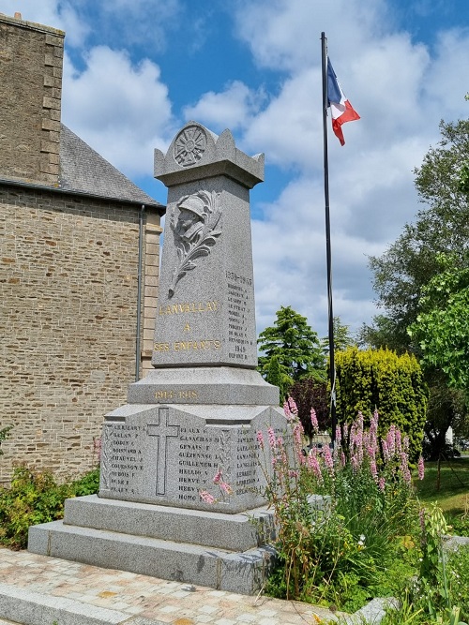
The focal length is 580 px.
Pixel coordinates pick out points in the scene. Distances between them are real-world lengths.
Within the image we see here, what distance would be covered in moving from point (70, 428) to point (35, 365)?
5.72 ft

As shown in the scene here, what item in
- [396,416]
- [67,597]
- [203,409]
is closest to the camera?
[67,597]

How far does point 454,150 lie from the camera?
792 inches

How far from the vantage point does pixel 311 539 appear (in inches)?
178

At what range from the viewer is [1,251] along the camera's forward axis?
13.9 m

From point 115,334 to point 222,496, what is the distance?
1022 centimetres

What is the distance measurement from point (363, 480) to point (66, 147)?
545 inches

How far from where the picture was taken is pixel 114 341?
585 inches

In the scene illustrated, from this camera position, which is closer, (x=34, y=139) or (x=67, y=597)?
(x=67, y=597)

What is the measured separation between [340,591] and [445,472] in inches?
547

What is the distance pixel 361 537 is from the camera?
4.68 metres

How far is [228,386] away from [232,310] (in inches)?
34.0

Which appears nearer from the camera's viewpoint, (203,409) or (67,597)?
(67,597)

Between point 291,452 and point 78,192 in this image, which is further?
point 78,192

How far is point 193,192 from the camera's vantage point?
6.44 m

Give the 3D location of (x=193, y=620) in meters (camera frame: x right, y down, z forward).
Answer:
(-0.27, 2.05, 3.86)

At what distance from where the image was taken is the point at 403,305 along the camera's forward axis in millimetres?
21703

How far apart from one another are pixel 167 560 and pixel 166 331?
7.84ft

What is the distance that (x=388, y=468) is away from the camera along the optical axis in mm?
6055

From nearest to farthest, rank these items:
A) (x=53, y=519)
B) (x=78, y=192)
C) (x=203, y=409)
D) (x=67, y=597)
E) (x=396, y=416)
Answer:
(x=67, y=597) < (x=203, y=409) < (x=53, y=519) < (x=396, y=416) < (x=78, y=192)

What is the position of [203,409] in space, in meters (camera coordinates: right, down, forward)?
(-0.30, 0.93, 5.57)

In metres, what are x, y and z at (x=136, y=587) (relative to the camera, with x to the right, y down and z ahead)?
(-0.78, 2.18, 4.59)

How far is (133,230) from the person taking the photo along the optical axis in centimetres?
1555
